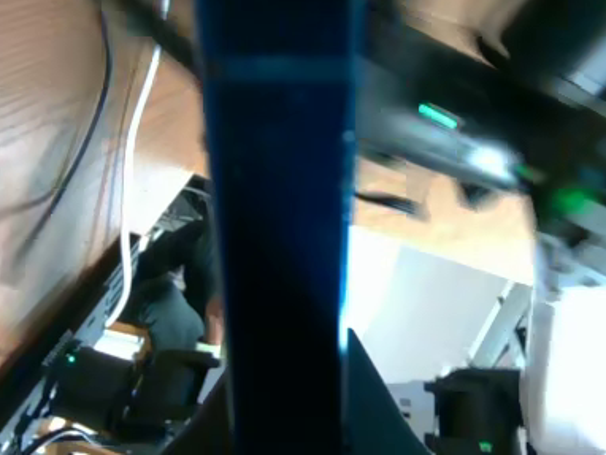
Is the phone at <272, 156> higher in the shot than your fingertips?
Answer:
yes
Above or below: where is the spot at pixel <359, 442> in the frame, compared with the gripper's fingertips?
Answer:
below
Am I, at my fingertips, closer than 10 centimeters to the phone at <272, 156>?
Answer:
yes
